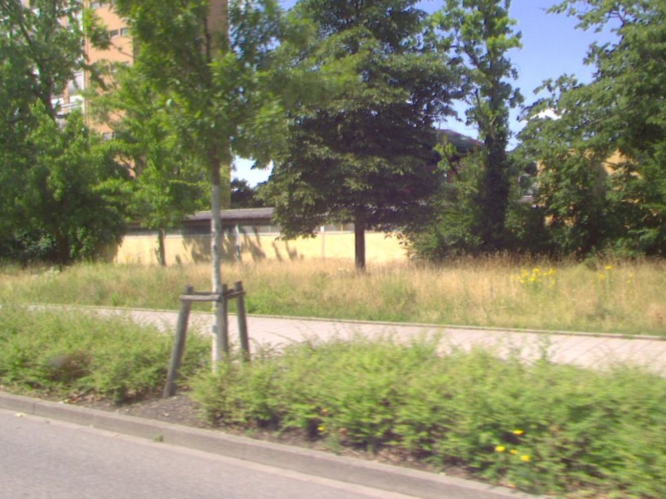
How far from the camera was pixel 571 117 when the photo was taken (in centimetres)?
1988

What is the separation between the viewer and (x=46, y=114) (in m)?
25.3

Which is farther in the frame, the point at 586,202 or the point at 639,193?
the point at 586,202

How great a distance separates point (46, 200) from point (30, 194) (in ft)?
5.74

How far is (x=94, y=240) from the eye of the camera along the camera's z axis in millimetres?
40085

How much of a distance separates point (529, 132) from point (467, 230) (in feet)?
15.3

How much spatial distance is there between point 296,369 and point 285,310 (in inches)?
331

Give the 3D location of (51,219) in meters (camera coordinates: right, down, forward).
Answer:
(-11.24, -1.17, 27.89)

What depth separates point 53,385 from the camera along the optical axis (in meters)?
7.61

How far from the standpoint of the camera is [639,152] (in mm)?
19876

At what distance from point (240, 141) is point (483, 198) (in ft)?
57.9

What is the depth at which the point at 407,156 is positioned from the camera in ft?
61.9

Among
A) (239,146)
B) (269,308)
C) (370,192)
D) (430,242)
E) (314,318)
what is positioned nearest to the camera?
(239,146)

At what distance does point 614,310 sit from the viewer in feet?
36.1

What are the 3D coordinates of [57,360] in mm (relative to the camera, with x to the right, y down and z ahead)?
(-2898, 1143, 7320)

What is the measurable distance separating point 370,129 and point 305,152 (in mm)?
2893

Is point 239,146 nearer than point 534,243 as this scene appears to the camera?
Yes

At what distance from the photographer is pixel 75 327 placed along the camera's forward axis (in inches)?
327

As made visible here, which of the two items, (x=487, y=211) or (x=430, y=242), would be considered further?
(x=430, y=242)

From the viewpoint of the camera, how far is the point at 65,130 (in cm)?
2615

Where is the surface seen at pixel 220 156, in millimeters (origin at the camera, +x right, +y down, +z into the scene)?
(-1093, -873, 6678)

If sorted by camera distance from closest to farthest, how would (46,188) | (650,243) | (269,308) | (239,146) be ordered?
(239,146) < (269,308) < (650,243) < (46,188)

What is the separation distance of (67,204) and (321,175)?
16.8m
